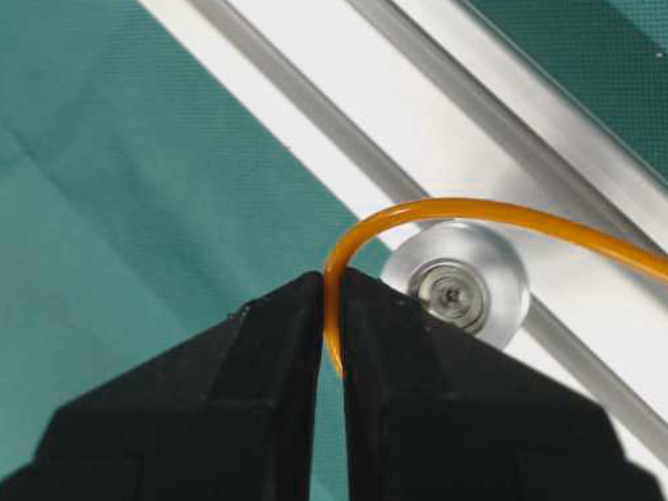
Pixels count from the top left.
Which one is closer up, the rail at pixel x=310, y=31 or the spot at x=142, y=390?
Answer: The spot at x=142, y=390
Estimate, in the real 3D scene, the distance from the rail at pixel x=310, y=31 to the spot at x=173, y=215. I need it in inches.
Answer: 3.5 inches
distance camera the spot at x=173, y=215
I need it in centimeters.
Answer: 28.9 centimeters
